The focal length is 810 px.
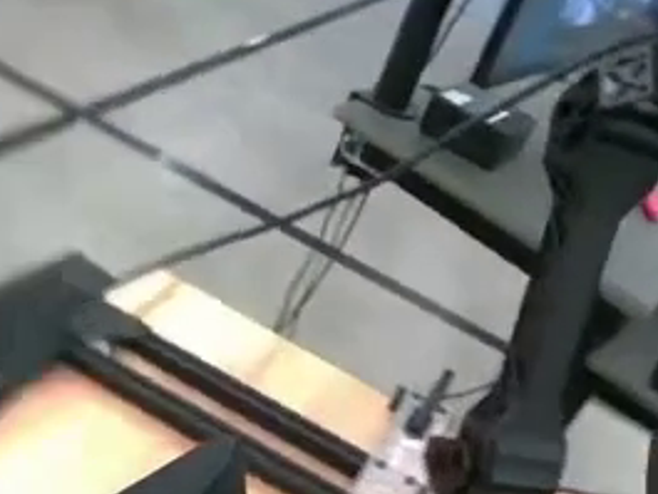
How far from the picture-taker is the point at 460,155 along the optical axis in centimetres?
102.3

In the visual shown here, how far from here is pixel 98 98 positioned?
2.908 meters

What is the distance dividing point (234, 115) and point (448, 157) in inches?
88.46

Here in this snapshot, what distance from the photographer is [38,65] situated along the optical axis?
296.2 centimetres

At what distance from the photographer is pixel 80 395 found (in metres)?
0.686

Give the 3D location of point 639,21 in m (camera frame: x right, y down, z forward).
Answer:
(0.462, -0.334, 1.202)

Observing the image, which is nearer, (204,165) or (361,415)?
(361,415)

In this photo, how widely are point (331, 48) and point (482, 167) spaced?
3.197 meters

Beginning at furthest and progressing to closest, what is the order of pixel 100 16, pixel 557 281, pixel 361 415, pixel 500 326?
pixel 100 16, pixel 500 326, pixel 361 415, pixel 557 281

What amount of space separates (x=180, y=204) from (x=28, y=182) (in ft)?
1.439

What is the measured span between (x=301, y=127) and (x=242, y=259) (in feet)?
3.353

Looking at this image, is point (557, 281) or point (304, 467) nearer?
point (557, 281)

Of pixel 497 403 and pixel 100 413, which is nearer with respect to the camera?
pixel 497 403

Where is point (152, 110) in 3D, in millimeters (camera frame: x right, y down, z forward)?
(-630, -484, 2979)

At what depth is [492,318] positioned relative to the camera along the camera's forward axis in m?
2.579

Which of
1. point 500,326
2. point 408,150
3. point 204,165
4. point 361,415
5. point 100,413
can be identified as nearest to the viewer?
point 100,413

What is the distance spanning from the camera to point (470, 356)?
7.816ft

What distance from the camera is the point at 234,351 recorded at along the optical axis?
0.793 metres

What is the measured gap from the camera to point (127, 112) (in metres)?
2.903

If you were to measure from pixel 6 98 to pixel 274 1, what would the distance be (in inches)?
79.77

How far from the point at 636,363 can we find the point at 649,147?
0.425m

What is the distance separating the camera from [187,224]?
246.6 cm

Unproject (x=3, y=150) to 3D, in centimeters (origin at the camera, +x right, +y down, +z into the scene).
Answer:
(-96.2, -28.2, 246.2)
